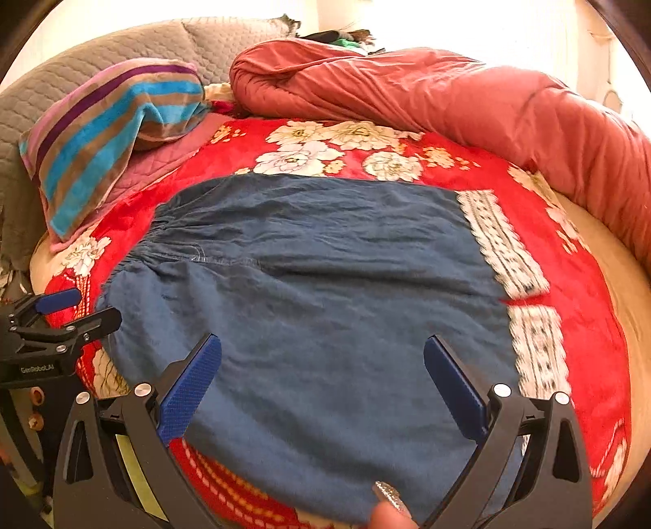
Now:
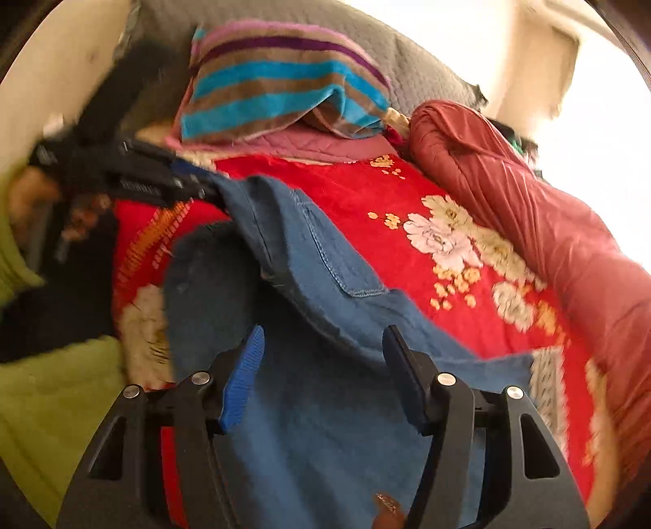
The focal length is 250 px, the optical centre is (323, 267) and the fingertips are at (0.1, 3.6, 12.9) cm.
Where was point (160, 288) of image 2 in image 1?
[101, 348]
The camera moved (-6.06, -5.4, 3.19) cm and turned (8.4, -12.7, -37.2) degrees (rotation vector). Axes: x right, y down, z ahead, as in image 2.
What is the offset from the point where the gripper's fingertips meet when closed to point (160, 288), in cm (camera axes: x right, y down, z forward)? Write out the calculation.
In image 1: (101, 348)
Lens distortion: too large to triangulate
Estimated depth ≈ 19.6 cm
Right of the camera ≈ -15.2 cm
Down from the camera ≈ 1.9 cm
Offset = (right, down, depth) - fingertips = (-15.2, 1.9, 19.6) - (0.1, 3.6, 12.9) = (-15.3, -1.7, 6.7) cm
Between the fingers? no
